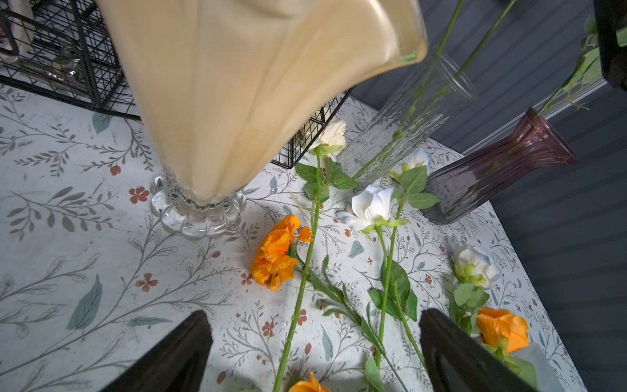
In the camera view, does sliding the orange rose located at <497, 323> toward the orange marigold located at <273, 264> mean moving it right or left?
Left.
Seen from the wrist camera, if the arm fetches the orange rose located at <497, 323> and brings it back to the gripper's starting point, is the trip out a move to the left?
No.
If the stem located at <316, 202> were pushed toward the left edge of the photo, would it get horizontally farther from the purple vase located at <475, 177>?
Yes.
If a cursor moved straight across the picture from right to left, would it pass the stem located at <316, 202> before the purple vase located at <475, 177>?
No.
